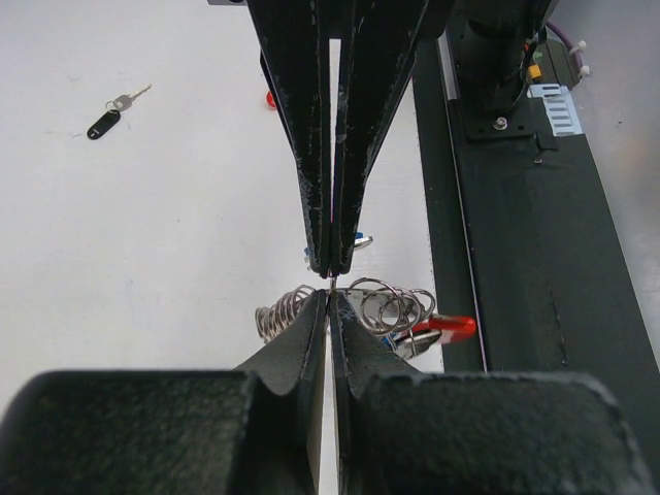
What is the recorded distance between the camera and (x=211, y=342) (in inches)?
14.65

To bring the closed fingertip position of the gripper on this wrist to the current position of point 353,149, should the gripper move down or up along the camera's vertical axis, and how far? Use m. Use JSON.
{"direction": "up", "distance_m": 0.043}

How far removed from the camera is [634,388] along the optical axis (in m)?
0.313

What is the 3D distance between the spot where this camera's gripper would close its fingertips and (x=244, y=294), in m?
0.253

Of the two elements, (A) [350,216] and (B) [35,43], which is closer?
(A) [350,216]

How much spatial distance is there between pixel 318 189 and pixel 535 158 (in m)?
0.371

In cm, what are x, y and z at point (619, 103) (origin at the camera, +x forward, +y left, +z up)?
(41.9, -30.0, 15.7)

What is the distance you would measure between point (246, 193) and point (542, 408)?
422 mm

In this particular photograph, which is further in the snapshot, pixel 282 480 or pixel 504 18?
pixel 504 18

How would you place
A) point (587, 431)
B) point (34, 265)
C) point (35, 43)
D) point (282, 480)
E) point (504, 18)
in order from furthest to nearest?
point (35, 43) > point (34, 265) > point (504, 18) > point (282, 480) > point (587, 431)

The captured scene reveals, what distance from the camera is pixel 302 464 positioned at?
68 millimetres

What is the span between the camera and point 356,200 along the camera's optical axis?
0.108m

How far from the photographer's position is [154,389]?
3.3 cm

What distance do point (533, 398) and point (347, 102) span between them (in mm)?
77

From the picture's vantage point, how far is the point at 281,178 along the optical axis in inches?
17.12

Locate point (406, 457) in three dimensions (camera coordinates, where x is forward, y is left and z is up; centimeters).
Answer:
(3.3, -0.6, -1.7)

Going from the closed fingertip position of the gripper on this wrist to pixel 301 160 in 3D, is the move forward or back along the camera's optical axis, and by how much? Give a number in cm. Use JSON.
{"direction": "back", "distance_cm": 4.7}

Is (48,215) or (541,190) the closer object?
(541,190)

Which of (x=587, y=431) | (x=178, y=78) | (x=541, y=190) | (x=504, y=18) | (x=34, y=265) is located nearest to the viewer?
(x=587, y=431)

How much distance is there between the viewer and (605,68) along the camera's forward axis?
1.441 feet

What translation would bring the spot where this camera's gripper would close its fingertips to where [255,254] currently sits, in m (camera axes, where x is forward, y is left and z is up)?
(0.253, 0.075, 0.017)

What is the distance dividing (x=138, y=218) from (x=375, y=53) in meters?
0.414

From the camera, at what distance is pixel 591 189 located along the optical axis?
1.254 ft

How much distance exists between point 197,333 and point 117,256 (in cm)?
13.1

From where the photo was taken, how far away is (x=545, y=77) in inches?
17.58

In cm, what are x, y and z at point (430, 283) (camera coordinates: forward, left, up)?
(37.0, -9.0, -2.7)

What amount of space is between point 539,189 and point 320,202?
35.1cm
